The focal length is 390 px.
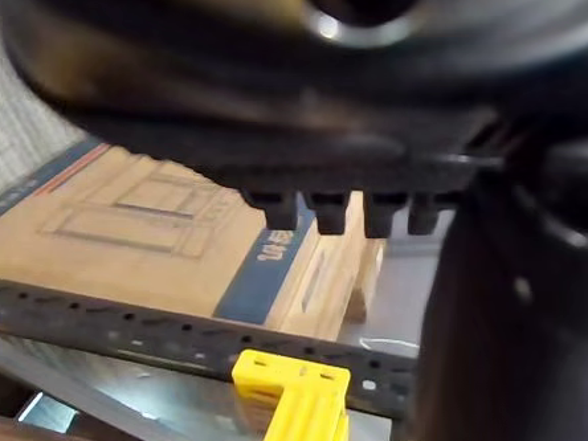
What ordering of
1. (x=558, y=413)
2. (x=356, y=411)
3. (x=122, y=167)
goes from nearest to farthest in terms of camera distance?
1. (x=558, y=413)
2. (x=356, y=411)
3. (x=122, y=167)

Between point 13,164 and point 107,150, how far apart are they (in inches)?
6.91

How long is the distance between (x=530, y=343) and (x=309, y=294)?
1.903 ft

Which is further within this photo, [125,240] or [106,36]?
[125,240]

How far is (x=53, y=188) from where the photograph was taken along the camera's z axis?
2.912 ft

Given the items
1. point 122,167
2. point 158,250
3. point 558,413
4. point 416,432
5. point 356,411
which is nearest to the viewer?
point 558,413

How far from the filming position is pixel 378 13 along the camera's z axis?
0.149 feet

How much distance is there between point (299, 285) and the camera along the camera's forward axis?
1.875 feet

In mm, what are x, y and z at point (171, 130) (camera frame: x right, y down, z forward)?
(-16, -12, 58)

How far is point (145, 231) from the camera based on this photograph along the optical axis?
2.361 ft

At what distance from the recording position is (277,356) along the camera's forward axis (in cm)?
35.1

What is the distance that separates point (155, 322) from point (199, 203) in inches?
15.26

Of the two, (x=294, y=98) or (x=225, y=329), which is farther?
(x=225, y=329)

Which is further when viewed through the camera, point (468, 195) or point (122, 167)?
point (122, 167)

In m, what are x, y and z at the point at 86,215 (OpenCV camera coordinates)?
(-0.365, -0.003, 0.787)

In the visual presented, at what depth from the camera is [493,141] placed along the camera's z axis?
5.2cm

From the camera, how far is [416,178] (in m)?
0.06

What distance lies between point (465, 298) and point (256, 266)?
564mm

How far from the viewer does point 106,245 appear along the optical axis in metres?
0.70

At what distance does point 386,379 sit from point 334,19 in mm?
323

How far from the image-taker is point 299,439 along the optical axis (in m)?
0.29

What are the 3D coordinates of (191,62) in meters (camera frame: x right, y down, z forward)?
(-0.011, -0.018, 0.051)

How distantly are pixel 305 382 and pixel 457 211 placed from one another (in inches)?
11.77
